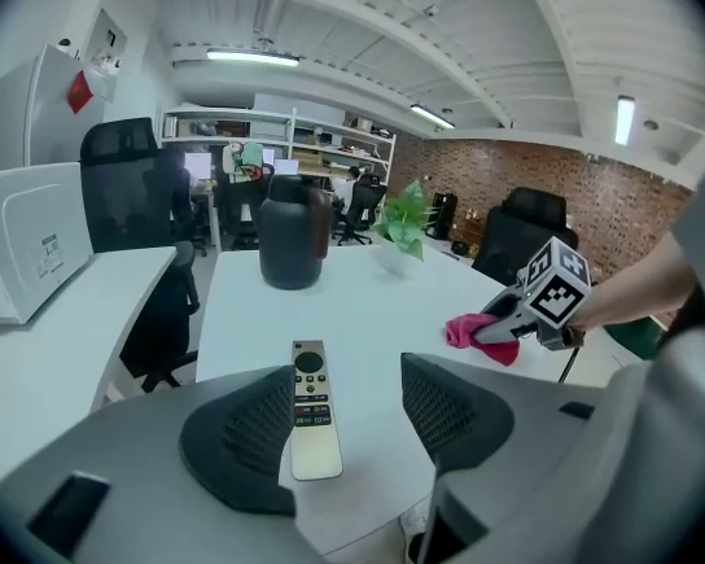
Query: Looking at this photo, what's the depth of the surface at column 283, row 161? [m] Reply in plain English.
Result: Approximately 2.207 m.
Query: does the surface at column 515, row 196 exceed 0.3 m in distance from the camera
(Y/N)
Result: Y
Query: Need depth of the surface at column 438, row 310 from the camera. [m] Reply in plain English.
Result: Roughly 0.407 m.
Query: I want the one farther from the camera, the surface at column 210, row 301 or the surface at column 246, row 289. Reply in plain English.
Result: The surface at column 246, row 289 is deeper.
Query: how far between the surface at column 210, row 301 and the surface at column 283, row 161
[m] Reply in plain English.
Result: Best guess: 2.578 m.
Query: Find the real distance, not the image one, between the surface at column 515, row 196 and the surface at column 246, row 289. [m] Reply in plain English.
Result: Close to 1.319 m.
